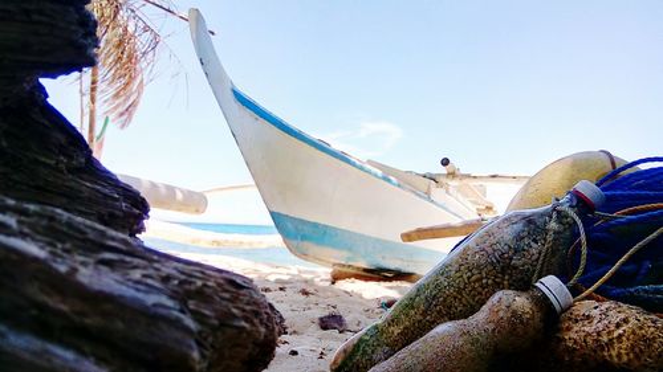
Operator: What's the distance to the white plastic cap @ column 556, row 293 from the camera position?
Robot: 473 millimetres
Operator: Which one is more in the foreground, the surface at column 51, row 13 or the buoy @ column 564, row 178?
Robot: The surface at column 51, row 13
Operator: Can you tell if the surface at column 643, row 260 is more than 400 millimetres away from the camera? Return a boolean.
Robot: True
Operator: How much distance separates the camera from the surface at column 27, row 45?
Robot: 409 millimetres
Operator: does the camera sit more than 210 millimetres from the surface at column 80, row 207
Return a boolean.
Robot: True
